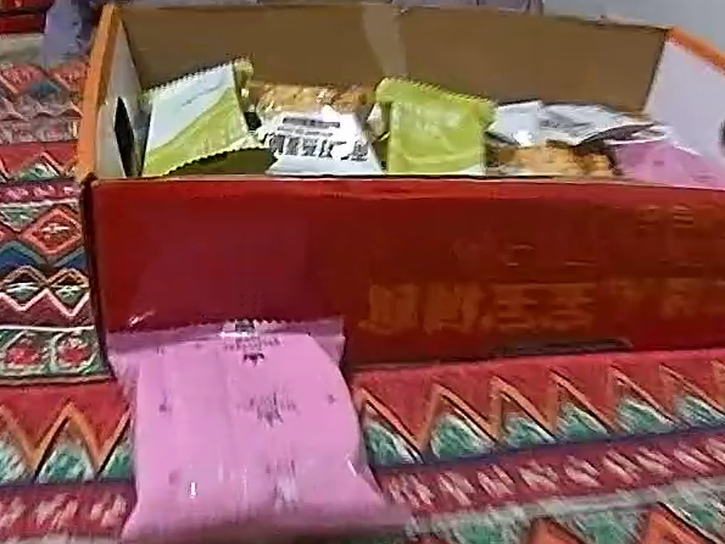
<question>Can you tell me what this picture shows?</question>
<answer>It shows an open red box holding colourful wrapped packets, with a pink packet lying in front of it on a cloth with a zigzag pattern.</answer>
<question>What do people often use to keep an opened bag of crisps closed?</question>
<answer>A bag clip</answer>
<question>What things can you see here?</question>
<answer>I can see an open cardboard box, several wrapped packets in different colours, and a patterned cloth underneath.</answer>
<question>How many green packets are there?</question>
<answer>There are two green packets.</answer>
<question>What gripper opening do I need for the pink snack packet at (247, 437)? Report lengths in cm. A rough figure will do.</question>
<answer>Maybe 6 cm.</answer>
